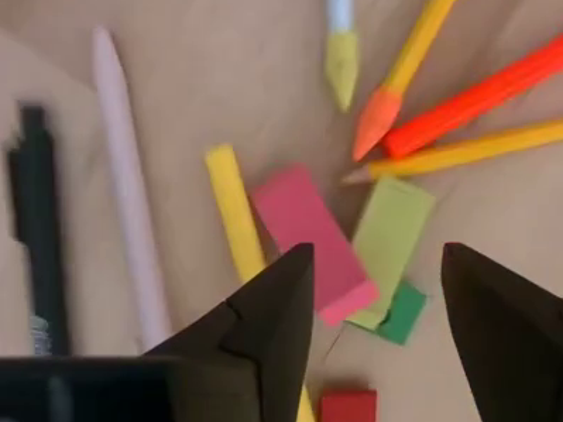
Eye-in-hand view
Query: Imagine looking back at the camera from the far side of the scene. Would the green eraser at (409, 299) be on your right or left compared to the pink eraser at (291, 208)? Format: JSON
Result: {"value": "left"}
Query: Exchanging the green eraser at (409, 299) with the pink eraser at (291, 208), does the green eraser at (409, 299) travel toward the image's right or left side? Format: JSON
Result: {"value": "left"}
